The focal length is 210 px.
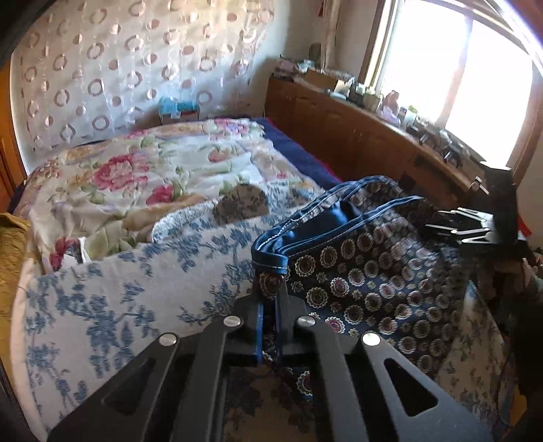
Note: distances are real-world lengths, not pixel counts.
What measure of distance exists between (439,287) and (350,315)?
0.382ft

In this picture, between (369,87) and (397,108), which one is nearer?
(397,108)

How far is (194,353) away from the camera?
0.061m

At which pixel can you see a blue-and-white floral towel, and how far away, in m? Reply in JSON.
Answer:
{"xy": [112, 295], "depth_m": 0.124}

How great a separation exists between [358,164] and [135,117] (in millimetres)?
1698

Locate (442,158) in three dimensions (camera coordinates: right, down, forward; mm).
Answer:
(959, -371, 815)

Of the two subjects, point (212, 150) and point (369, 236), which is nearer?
point (369, 236)

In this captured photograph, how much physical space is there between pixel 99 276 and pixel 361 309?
0.708ft

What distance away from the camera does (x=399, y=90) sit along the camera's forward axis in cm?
114.9

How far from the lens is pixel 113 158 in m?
0.684

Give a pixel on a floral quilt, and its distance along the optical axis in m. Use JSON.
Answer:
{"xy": [142, 173], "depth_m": 0.650}

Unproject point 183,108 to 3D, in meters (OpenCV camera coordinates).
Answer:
(-0.663, -0.903, 1.327)

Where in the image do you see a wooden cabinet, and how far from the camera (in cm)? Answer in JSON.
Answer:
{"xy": [367, 135], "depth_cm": 109.5}

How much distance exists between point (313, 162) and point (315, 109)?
763mm

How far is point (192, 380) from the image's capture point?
0.146 feet

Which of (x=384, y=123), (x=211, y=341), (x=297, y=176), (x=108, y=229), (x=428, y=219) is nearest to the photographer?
(x=211, y=341)

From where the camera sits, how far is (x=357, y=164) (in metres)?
1.230

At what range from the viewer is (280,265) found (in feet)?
0.316

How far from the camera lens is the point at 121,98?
1054mm

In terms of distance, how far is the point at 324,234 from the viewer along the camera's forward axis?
0.150m
